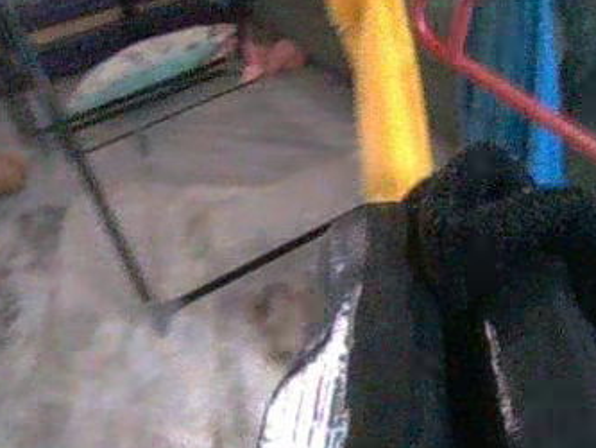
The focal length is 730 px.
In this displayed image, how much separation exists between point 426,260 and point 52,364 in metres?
1.246

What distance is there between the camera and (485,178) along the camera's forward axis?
0.081 meters

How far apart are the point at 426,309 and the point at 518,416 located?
0.56 inches

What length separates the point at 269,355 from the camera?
1.152m

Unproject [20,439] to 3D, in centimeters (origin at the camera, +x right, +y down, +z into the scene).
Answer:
(-40.1, 31.5, 111.7)

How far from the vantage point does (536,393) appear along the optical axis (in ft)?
0.199

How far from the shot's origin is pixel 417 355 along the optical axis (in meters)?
0.065

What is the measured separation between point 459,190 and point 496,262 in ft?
0.034

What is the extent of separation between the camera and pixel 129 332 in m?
1.256

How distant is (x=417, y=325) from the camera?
6.8 cm

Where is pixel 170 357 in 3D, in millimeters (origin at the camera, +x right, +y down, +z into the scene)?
(-199, 213, 1192)

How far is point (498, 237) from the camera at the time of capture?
0.233 feet

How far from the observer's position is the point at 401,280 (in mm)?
72

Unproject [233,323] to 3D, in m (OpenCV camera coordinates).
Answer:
(-0.104, 0.165, 1.227)

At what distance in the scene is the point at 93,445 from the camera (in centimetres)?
108.2
